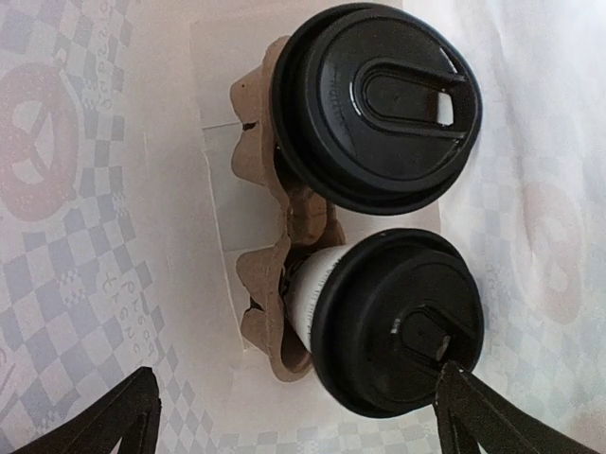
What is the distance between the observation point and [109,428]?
0.203 ft

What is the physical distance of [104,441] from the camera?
0.193ft

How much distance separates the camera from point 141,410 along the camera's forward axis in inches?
3.13

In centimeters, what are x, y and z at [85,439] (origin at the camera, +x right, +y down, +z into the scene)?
(-4.8, 4.9, 5.3)

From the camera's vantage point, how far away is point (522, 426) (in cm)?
5.3

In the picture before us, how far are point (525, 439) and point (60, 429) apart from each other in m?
0.107

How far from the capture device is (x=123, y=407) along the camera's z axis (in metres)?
0.071

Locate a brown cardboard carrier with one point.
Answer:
(260,284)

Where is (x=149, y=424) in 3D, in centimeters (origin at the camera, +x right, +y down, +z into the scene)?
(-4.6, 6.3, 8.3)

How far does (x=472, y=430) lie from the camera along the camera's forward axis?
6.9 cm

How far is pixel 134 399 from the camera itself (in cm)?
7.7

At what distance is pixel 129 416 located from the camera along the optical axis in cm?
7.3
